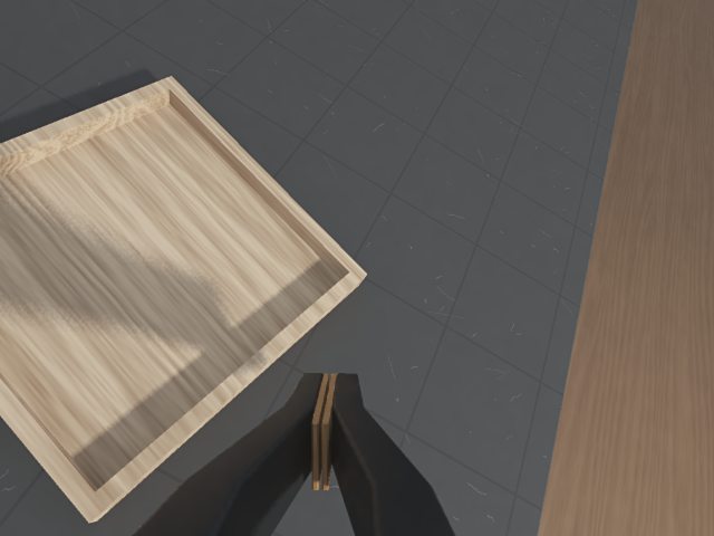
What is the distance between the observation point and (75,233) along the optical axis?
188 mm

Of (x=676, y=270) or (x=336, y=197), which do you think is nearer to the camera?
(x=336, y=197)

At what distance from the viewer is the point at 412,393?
0.207 m

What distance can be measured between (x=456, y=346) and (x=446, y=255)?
0.170 ft

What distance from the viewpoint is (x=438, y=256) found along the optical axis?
247 mm

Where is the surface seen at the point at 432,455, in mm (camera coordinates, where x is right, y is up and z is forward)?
(33, -82, 197)

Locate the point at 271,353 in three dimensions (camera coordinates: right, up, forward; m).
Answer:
(-0.034, -0.034, 0.181)

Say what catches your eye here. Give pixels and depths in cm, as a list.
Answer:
- tray [144,285]: 18.8 cm

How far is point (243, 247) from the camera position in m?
0.209

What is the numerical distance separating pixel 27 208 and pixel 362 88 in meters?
0.193

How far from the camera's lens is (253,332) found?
194 millimetres

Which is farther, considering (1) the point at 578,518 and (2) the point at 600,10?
(1) the point at 578,518

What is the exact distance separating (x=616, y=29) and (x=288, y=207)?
1.341ft

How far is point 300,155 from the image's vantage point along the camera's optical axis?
247 millimetres

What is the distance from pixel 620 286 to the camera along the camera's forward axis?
1.283 m

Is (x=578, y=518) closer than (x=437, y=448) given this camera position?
No

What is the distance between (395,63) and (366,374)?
0.215 metres

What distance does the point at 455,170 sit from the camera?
0.918 feet
